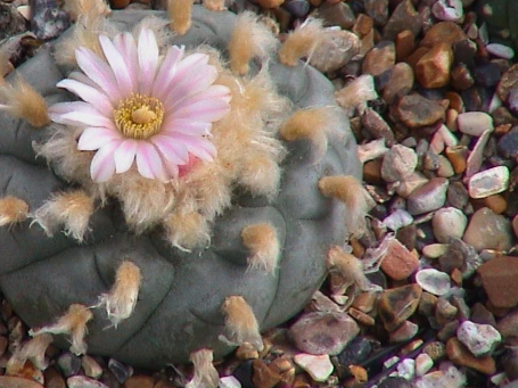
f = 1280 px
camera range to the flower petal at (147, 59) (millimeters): 227
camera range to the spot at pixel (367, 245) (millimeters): 272
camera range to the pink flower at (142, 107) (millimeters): 224
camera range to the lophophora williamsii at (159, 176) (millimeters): 218
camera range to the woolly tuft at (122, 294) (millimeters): 221
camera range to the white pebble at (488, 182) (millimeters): 277
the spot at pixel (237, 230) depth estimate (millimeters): 232
